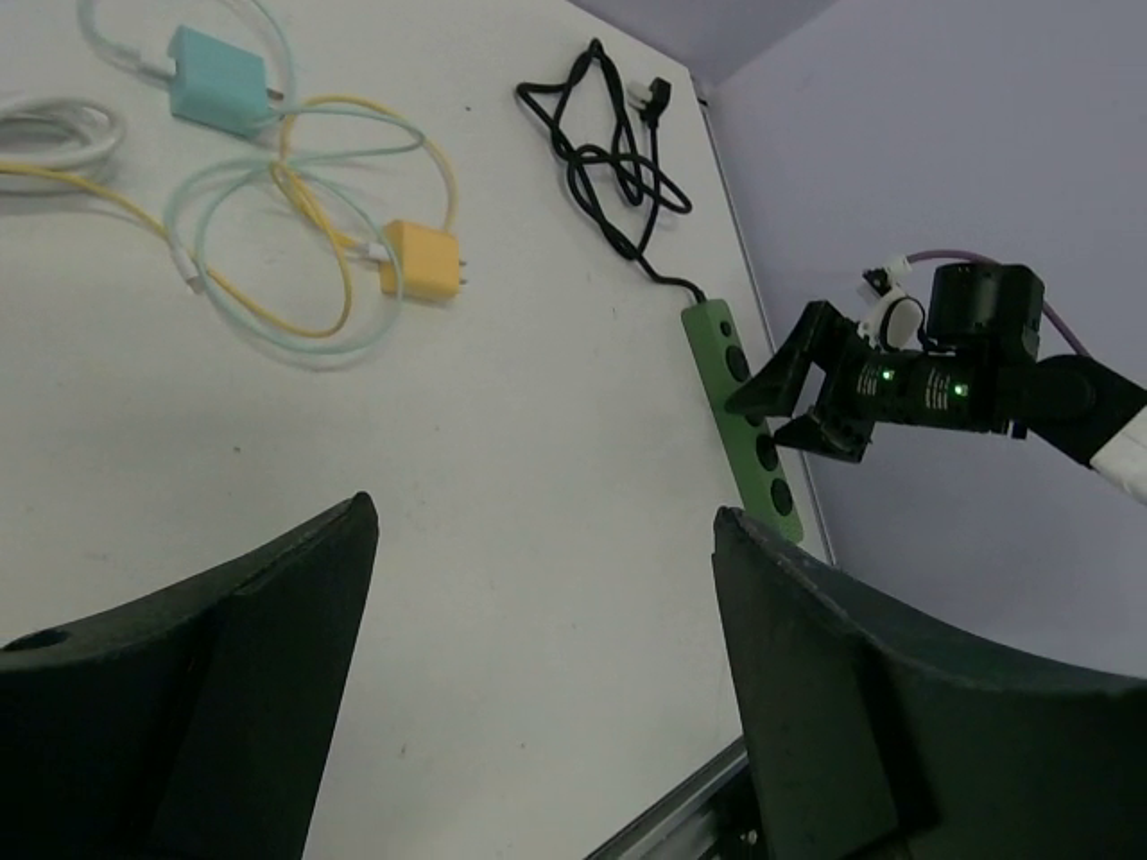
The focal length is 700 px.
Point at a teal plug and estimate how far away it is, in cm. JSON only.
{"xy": [217, 90], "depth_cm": 36.7}
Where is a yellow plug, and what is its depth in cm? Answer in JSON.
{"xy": [423, 249], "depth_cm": 43.7}
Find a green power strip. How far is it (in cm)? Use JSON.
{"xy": [723, 366], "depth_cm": 66.3}
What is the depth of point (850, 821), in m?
0.077
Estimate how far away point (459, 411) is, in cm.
45.8
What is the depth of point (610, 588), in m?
0.516
